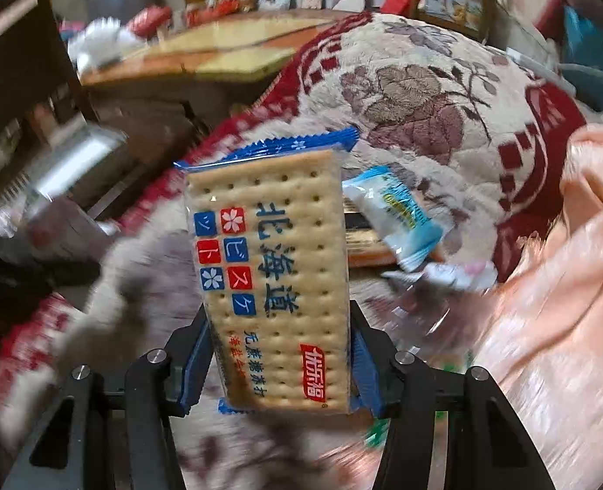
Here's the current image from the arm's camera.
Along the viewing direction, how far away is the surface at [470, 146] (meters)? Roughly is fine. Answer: Roughly 0.26m.
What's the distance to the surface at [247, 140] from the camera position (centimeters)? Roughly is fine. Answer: Roughly 29cm.
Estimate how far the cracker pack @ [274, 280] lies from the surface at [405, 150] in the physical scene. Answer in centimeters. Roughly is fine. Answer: Roughly 28cm.
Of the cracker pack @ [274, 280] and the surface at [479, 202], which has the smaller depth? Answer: The cracker pack @ [274, 280].
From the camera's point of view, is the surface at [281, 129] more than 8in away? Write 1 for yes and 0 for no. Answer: 1
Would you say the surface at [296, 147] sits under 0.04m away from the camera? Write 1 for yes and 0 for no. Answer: 0
